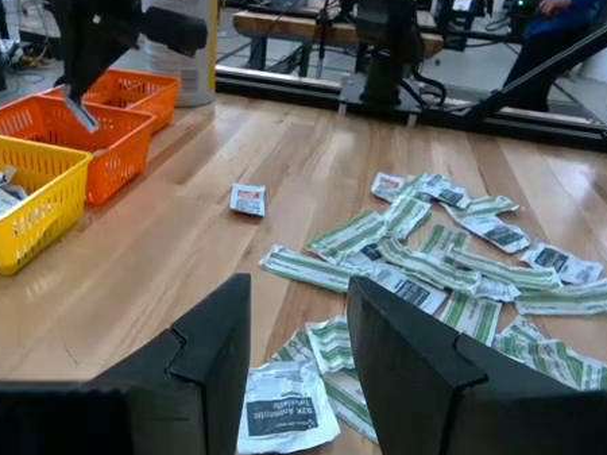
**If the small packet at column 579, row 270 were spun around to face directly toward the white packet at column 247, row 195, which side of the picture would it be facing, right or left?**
left

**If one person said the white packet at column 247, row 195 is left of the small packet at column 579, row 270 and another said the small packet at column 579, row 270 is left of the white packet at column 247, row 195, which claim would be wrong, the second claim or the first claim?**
the second claim

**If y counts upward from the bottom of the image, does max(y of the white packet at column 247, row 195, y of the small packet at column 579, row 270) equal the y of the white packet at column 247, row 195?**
yes

